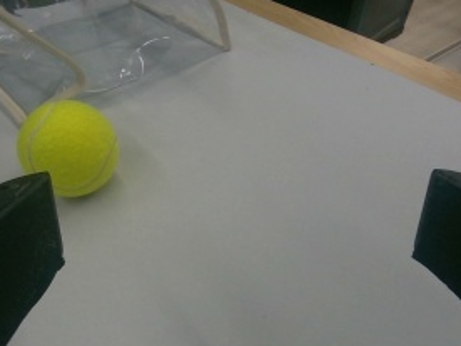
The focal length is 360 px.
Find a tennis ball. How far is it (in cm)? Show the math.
Pixel: (67, 144)
Edges: (29, 117), (110, 176)
Size in pixels = sqrt((110 - 29)**2 + (176 - 117)**2) = 100 px
True size ~ 6.3 cm
Depth = focal length * true size / size in pixels = 360 * 6.3 / 100 = 22.7 cm
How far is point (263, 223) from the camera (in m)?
0.252
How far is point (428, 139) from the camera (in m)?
0.312
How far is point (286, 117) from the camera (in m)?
0.335
